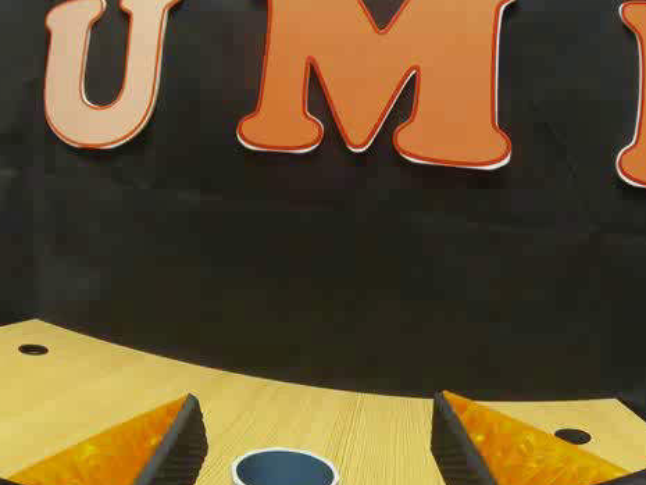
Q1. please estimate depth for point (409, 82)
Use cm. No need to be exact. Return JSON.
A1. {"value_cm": 50}

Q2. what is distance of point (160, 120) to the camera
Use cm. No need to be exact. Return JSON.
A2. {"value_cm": 59}

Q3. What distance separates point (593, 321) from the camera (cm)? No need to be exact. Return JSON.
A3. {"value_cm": 54}

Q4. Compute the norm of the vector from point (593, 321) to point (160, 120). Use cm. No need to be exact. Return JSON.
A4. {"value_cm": 70}

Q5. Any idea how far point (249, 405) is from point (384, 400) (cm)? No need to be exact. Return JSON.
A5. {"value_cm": 19}

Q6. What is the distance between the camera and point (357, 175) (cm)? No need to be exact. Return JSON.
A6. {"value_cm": 55}

